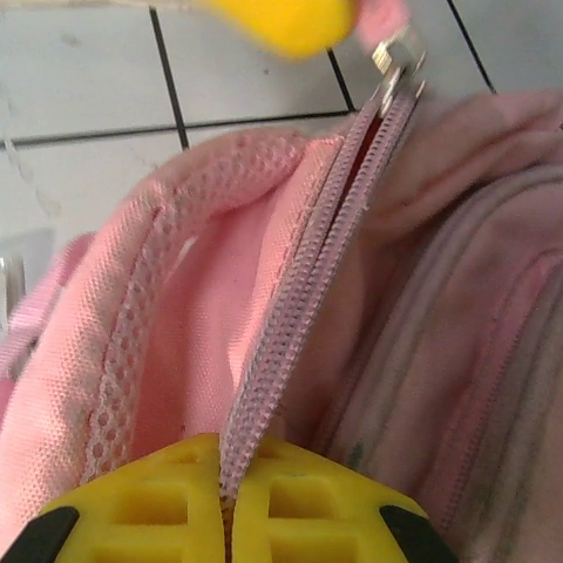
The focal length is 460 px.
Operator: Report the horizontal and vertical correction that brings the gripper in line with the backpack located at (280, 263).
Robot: Right by 1.1 centimetres, then up by 3.7 centimetres
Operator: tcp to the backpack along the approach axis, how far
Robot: 1.3 centimetres
